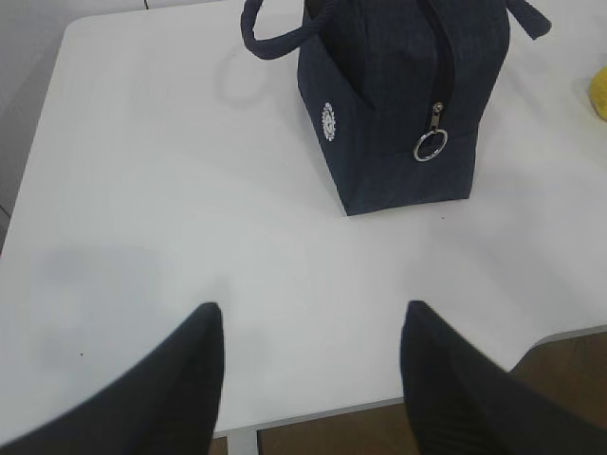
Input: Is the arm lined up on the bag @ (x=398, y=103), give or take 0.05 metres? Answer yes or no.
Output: No
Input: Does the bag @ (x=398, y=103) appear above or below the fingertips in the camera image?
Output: Above
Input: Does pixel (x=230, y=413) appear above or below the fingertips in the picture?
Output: Below
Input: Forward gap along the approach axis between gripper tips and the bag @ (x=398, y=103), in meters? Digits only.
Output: 0.260
